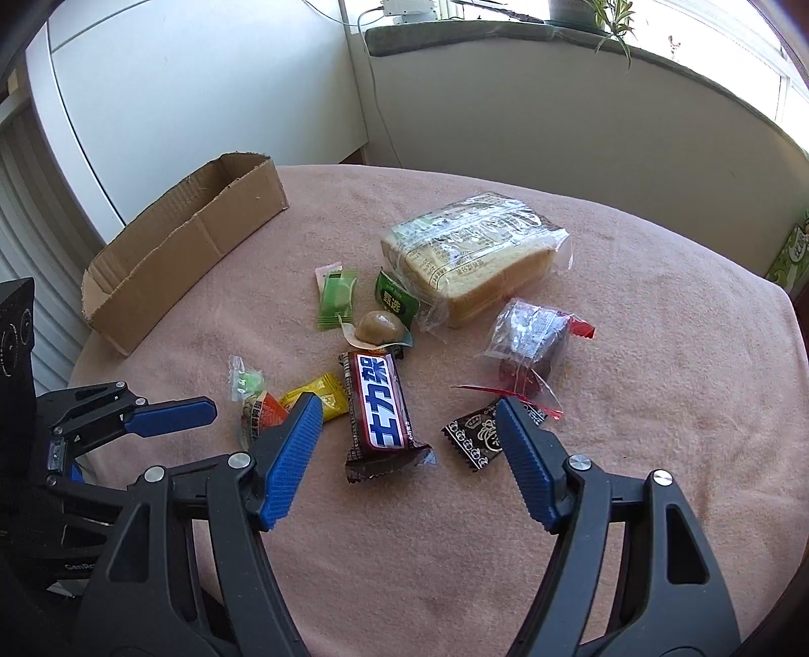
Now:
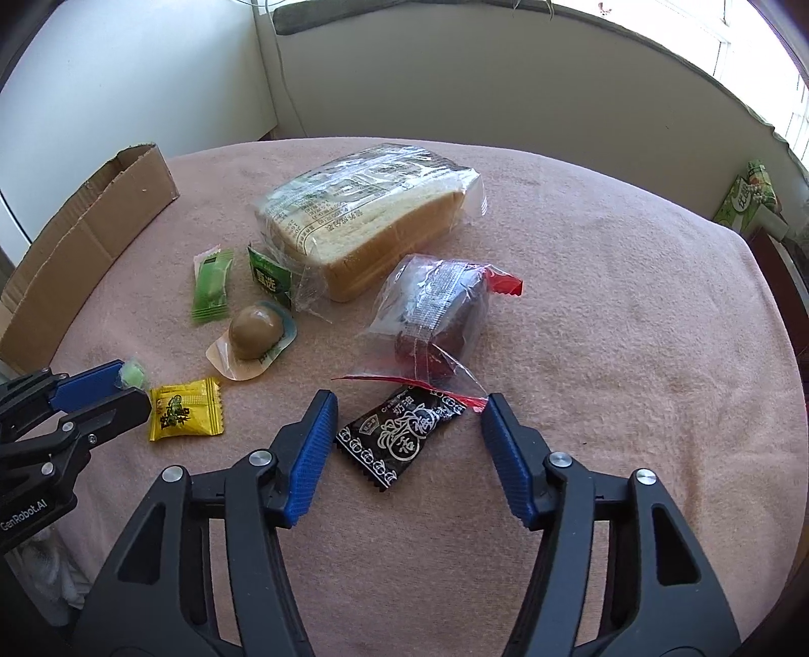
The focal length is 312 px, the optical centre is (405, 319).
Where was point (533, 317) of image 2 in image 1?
[599, 356]
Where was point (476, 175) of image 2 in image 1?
[566, 234]
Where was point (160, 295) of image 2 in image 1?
[280, 298]
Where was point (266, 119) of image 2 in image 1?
[357, 135]
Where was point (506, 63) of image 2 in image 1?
[587, 104]
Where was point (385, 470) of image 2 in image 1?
[479, 456]
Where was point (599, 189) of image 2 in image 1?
[664, 246]
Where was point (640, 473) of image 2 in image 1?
[657, 473]
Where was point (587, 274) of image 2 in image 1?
[644, 324]
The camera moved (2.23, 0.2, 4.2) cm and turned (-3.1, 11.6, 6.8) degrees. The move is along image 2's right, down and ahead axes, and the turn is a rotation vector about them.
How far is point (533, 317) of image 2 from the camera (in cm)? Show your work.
Match in image 1: (599, 356)
Lens distortion: too large to triangulate
Estimated depth ≈ 14.2 cm
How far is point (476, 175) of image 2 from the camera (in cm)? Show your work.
Match in image 1: (566, 234)
Lens distortion: too large to triangulate
Estimated depth ≈ 15.5 cm
